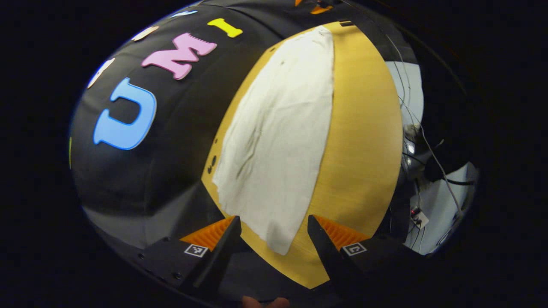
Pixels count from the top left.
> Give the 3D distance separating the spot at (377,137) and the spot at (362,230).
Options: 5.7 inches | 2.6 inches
5.7 inches
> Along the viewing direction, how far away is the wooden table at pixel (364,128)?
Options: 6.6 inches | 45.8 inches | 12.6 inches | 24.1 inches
6.6 inches
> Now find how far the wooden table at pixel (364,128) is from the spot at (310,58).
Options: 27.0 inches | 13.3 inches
13.3 inches
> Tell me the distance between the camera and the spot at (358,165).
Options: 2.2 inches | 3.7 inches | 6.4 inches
6.4 inches
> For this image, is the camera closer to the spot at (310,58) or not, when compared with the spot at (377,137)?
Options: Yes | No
No
